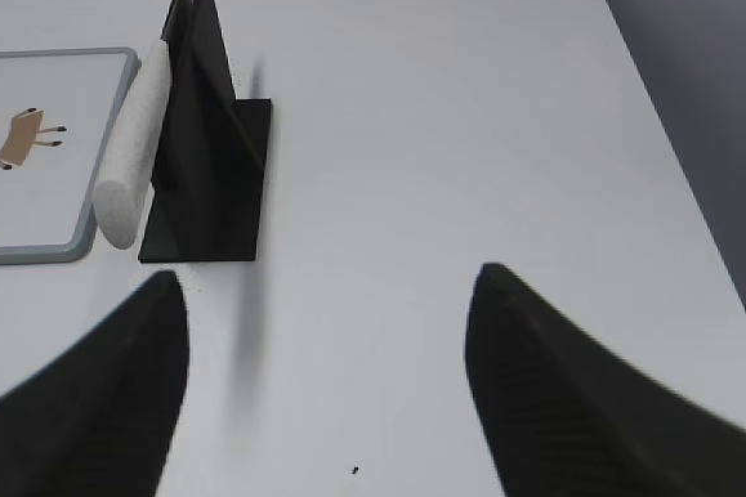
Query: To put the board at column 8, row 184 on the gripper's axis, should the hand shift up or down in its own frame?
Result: down
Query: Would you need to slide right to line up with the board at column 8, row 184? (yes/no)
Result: no
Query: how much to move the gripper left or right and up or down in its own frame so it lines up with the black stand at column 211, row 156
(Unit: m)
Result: 0.074 meters left, 0.084 meters down
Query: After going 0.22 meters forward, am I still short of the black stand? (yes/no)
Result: yes
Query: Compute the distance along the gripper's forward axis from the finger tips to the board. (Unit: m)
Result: 0.331 meters
